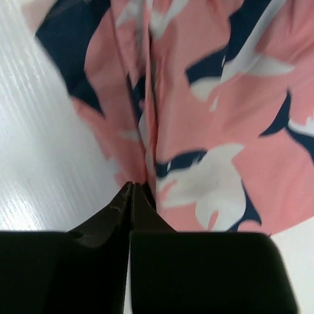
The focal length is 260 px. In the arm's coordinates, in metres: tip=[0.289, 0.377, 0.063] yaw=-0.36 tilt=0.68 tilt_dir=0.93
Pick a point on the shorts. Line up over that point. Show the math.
Shorts: pixel (228, 131)
Spot straight below the gripper: (124, 170)
Offset right in the picture ≈ 0.076 m
Offset up in the picture ≈ 0.026 m
Picture right, in the arm's axes = (cos(yaw), sin(yaw)) = (cos(-0.36), sin(-0.36)) = (0.936, -0.352)
Picture up, in the arm's axes = (-sin(yaw), cos(yaw)) = (0.352, 0.936)
Move = offset right * picture right + offset up * picture up = 0.076 * (0.936, -0.352) + 0.026 * (0.352, 0.936) = (0.080, -0.002) m
New position = tip + move = (0.289, 0.377) + (0.080, -0.002) = (0.369, 0.375) m
Length of the move = sqrt(0.080^2 + (-0.002)^2) = 0.080 m
Already lined up (within 0.02 m)? 0.080 >= 0.02, so no
